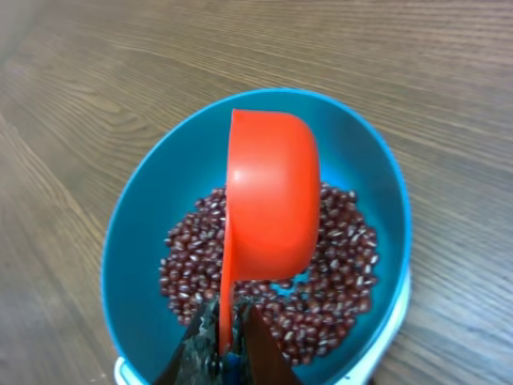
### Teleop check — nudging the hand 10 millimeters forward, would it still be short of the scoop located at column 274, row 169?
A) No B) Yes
B)

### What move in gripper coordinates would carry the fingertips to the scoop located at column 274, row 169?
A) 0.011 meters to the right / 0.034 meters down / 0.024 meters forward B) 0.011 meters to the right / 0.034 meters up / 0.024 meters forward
B)

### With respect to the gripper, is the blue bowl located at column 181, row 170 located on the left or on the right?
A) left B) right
A)

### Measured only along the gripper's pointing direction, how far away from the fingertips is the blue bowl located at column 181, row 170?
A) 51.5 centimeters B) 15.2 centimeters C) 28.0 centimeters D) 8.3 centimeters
B)

